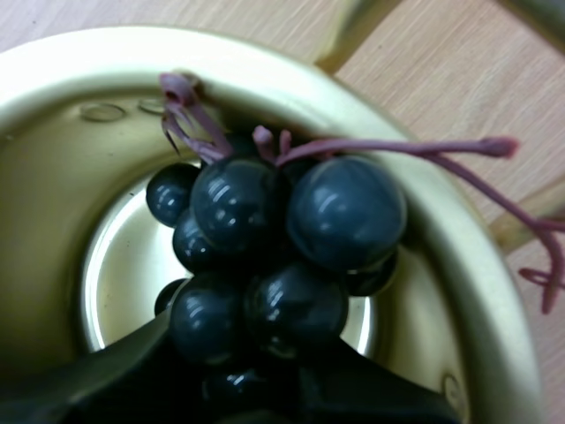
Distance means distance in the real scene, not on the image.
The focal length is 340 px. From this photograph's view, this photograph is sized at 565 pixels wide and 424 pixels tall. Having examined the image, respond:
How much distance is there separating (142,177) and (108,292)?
54 millimetres

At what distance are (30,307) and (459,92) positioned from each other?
6.93 inches

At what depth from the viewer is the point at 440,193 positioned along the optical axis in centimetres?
6.4

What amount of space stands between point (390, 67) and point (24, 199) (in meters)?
0.13

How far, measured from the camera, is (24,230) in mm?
110

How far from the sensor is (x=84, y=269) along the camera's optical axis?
140 millimetres

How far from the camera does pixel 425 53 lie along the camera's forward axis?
0.12 metres

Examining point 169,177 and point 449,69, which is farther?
point 449,69

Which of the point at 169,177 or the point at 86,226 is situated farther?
the point at 86,226

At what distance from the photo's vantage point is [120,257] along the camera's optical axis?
142 millimetres

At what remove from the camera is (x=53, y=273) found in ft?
0.43

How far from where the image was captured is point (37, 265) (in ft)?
0.40

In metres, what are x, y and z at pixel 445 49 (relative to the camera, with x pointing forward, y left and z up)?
(0.124, -0.059, 0.061)

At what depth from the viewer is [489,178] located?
12.7 centimetres

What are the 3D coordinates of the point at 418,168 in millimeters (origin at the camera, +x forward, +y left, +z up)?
(64, -25, 9)

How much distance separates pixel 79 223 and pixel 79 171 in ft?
0.10
